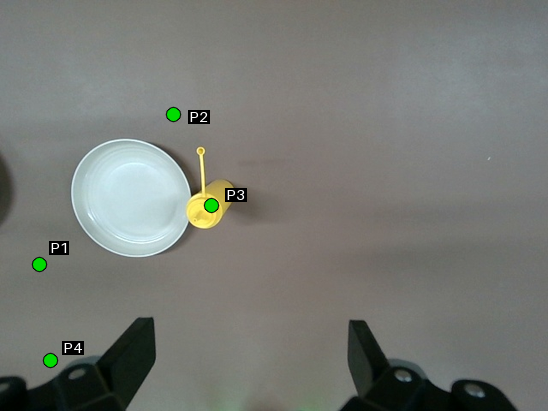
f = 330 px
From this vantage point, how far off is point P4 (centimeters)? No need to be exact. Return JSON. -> {"value_cm": 63}
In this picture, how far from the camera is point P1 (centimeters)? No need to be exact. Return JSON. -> {"value_cm": 59}
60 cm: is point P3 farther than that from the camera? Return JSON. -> {"value": false}
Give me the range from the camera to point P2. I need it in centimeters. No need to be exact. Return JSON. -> {"value_cm": 54}
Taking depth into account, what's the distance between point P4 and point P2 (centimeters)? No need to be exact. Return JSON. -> {"value_cm": 53}
